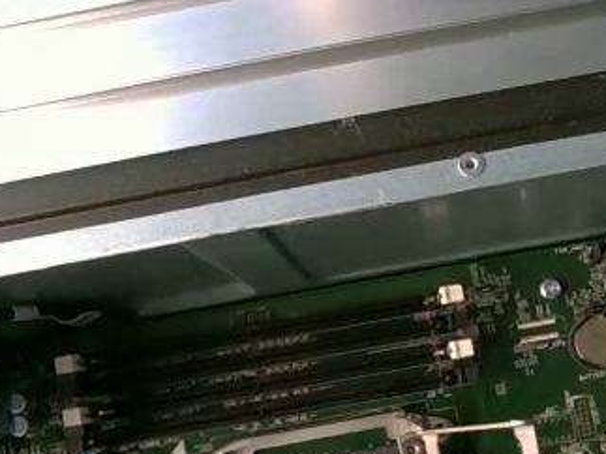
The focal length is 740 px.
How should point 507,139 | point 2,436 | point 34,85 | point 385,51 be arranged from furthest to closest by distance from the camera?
1. point 34,85
2. point 385,51
3. point 2,436
4. point 507,139

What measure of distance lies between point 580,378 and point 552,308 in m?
0.03

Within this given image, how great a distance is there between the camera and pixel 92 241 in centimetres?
15.3

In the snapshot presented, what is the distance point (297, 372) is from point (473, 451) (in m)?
0.07

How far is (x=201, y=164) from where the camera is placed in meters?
0.15

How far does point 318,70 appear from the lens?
0.33 m

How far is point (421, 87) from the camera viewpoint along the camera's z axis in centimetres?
32.0

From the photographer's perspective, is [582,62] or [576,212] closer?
[576,212]

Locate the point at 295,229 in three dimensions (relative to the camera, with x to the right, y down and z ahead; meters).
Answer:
(-0.002, 0.001, 0.201)

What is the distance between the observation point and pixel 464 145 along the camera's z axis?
14.6cm

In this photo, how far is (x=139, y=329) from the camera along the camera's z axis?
0.996 ft

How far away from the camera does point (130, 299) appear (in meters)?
0.27

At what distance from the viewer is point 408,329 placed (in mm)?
285

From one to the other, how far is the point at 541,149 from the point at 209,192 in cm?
6.6

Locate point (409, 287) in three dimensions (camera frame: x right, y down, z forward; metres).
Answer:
(0.042, 0.024, 0.290)

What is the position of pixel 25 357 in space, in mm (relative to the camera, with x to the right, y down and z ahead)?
(-111, 53, 308)

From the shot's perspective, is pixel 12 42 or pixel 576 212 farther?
pixel 12 42

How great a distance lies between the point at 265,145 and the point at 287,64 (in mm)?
189

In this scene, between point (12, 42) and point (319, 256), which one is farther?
point (12, 42)

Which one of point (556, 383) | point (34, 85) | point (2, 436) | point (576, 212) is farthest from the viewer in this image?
point (34, 85)

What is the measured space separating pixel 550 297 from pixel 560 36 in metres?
0.11

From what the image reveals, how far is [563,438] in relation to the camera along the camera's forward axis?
0.27m
